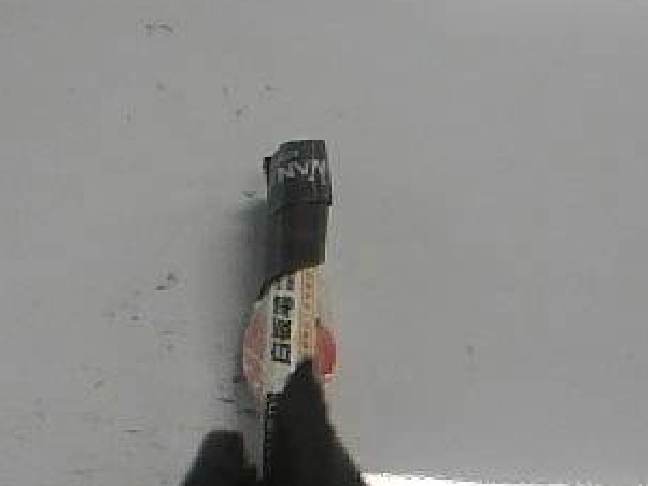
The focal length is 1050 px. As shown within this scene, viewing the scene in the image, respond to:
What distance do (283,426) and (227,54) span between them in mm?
268

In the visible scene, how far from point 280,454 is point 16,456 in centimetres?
24.3

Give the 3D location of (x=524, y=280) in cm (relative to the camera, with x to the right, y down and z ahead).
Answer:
(6.7, 1.3, 35.5)

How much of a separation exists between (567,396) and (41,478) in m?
0.17

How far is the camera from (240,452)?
0.12 metres

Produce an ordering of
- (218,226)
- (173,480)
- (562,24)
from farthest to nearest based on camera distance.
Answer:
(562,24)
(218,226)
(173,480)

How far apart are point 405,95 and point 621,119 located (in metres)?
0.07

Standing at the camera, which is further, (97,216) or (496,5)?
(496,5)

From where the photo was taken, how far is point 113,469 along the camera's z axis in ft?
1.09

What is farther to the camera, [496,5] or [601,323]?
[496,5]

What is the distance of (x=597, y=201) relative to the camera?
1.193ft

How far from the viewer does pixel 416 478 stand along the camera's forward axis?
33.6 centimetres

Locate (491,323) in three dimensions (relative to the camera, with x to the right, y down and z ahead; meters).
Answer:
(0.055, 0.027, 0.351)

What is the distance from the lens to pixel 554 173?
36.6 centimetres

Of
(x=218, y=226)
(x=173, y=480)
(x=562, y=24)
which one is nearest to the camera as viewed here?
(x=173, y=480)

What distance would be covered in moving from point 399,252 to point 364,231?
14 mm

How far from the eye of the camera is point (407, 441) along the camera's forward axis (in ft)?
1.11

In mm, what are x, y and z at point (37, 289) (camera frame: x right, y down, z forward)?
(-95, 15, 346)

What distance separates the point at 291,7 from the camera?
377mm

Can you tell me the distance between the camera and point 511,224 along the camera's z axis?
0.36 metres

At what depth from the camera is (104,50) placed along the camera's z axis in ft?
1.22

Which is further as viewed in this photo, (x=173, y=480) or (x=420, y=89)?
(x=420, y=89)
